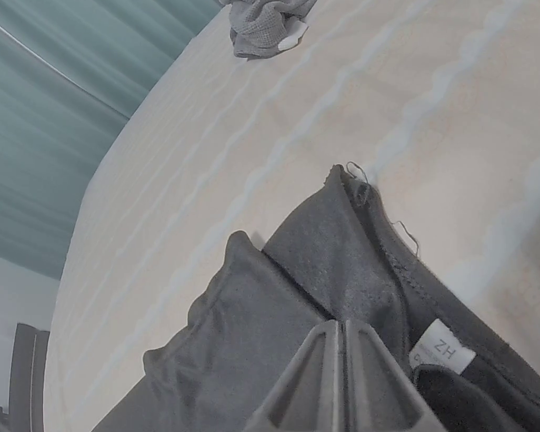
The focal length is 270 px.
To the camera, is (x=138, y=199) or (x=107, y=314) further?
(x=138, y=199)

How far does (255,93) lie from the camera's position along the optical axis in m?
0.280

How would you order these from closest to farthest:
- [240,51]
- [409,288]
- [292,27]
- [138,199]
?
[409,288] < [292,27] < [240,51] < [138,199]

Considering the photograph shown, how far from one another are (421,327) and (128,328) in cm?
31.0

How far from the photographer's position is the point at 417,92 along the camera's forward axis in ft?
0.436

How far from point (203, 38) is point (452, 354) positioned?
102.3 cm

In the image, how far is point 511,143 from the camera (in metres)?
0.086

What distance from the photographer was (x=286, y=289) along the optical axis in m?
0.127

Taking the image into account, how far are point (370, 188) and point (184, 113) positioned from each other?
1.386 feet

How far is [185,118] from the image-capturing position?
0.441m

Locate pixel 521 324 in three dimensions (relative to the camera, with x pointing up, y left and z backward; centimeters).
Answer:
(-4.2, -8.5, -6.7)

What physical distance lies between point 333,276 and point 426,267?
0.040 m

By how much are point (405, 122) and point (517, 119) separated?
6.0cm

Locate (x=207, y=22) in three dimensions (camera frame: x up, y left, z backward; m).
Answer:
(0.999, 0.379, -1.250)

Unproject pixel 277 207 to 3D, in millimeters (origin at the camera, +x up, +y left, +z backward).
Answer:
(5, -5, -182)

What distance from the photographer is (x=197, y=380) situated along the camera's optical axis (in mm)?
154

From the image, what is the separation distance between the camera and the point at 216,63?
18.77 inches

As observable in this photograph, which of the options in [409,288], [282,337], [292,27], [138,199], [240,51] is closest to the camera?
[409,288]

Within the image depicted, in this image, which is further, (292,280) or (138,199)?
(138,199)

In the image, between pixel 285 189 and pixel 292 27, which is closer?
pixel 285 189

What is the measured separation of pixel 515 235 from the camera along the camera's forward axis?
7.7 cm

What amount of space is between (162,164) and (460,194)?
0.416 meters

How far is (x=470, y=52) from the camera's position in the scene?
0.369ft
